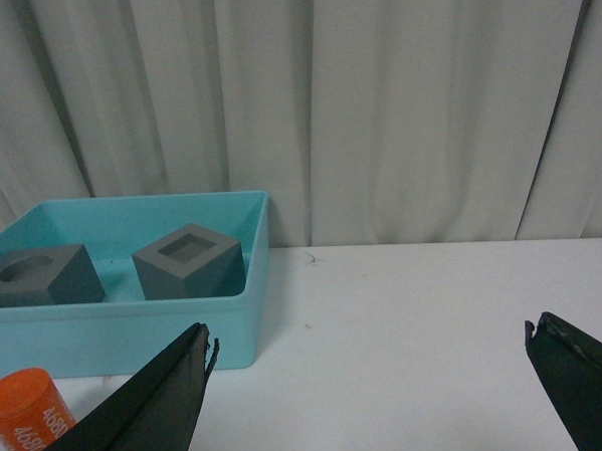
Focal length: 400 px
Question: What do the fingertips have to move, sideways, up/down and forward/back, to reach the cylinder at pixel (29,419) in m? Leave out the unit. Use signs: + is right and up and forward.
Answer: (-0.229, -0.200, +0.114)

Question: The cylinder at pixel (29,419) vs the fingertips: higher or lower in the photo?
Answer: lower

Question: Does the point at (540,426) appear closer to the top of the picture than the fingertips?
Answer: no

